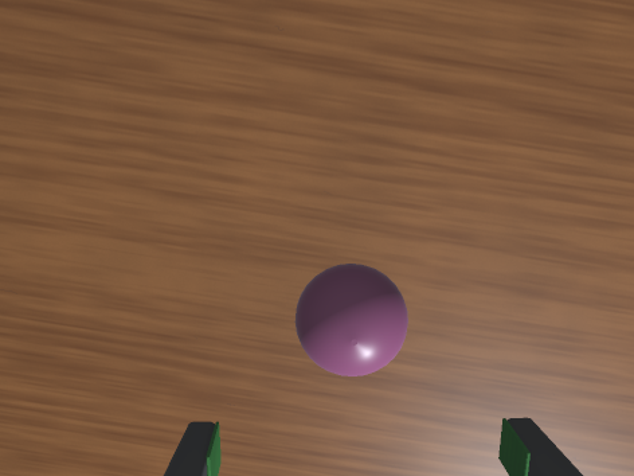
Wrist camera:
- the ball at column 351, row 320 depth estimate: 227 millimeters.
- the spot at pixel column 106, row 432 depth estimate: 303 millimeters.
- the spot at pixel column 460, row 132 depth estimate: 263 millimeters.
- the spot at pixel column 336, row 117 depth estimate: 262 millimeters.
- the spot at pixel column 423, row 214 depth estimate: 272 millimeters.
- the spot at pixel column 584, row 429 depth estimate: 298 millimeters.
